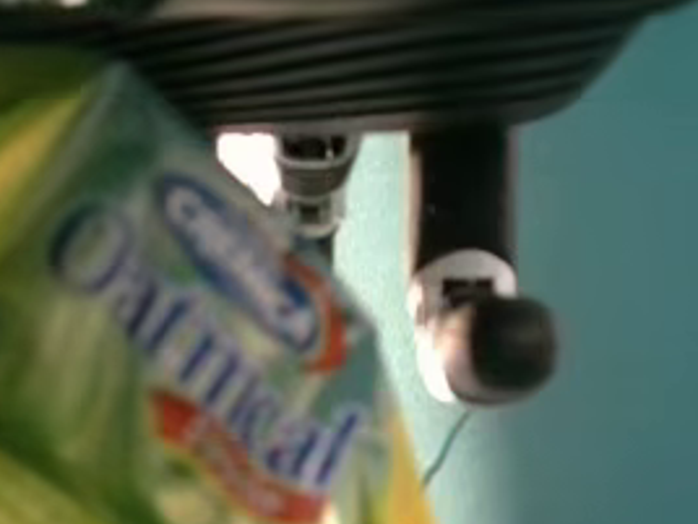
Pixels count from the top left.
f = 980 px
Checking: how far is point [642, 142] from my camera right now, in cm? 69.5
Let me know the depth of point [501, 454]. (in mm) 620
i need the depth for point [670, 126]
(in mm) 700
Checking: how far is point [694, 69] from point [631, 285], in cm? 18.2
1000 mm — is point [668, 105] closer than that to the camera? Yes
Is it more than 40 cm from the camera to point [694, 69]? Yes
